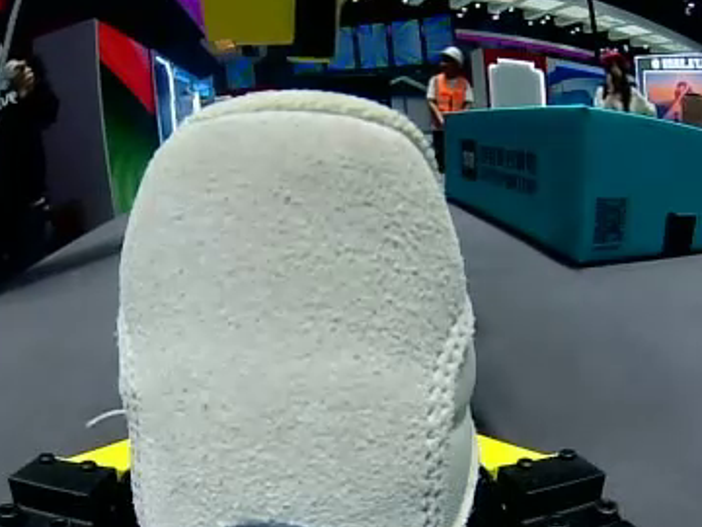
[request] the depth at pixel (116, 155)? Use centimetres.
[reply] roughly 408.7 centimetres
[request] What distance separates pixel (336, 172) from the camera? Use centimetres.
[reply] roughly 6.3 centimetres
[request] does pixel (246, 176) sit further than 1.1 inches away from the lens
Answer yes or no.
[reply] yes
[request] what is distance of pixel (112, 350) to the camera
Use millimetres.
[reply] roughly 232 millimetres
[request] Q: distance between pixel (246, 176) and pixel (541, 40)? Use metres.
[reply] roughly 8.061 metres
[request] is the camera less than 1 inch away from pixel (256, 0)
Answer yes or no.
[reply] no
